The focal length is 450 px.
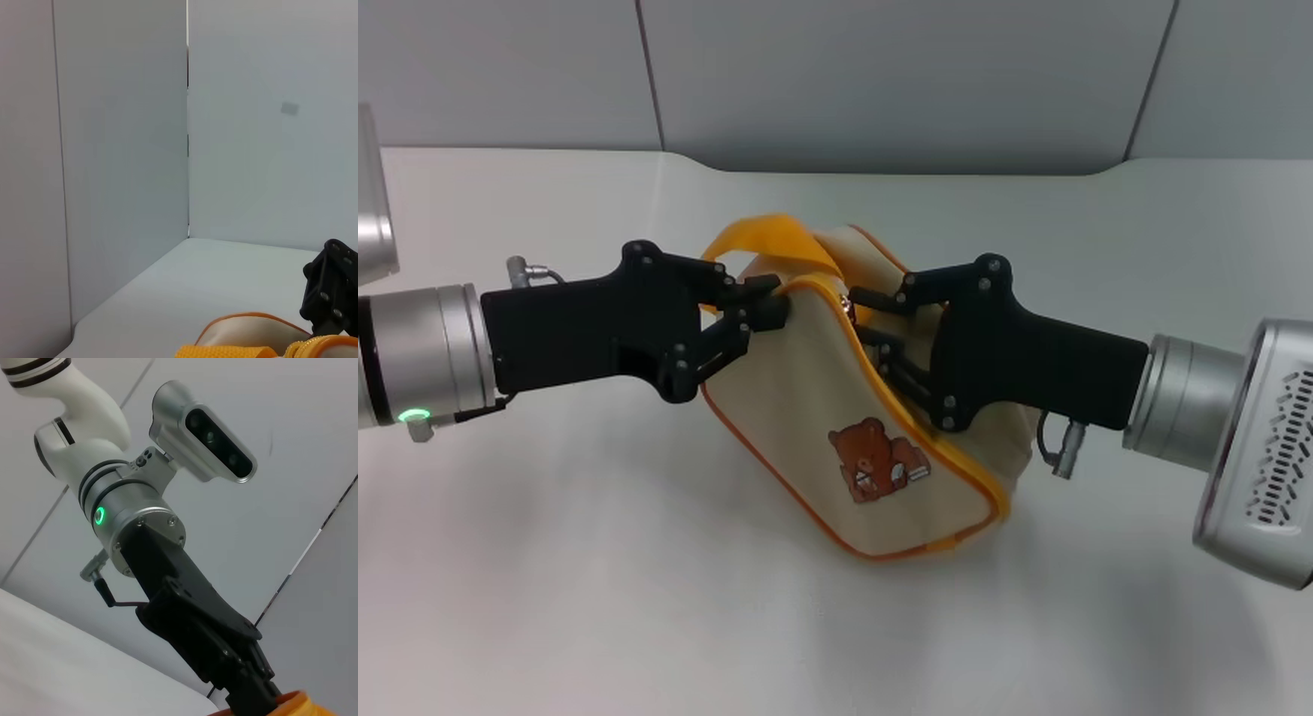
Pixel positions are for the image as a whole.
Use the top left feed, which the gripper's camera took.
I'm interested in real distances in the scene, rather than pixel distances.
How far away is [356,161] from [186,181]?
1.031 ft

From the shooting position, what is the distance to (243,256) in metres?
0.814

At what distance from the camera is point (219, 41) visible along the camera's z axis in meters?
0.840

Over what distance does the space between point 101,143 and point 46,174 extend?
118 mm

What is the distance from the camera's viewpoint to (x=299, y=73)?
79.9 centimetres

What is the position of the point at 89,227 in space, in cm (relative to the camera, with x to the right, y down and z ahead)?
(-11.7, 6.3, 59.1)

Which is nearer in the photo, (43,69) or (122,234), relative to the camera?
(43,69)

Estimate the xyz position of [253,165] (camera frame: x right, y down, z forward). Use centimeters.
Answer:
(14.0, -2.6, 85.7)

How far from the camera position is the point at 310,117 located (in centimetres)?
80.5

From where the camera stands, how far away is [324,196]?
820 mm

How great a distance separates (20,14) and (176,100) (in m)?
0.406

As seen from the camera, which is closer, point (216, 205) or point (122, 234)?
point (122, 234)

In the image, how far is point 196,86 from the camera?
0.872 m

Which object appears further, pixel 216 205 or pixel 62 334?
pixel 216 205

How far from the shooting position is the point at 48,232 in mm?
516

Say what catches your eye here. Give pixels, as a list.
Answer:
- handle (230,349)

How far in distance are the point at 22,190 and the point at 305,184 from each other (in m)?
0.530

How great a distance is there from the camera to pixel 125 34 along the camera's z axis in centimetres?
64.7
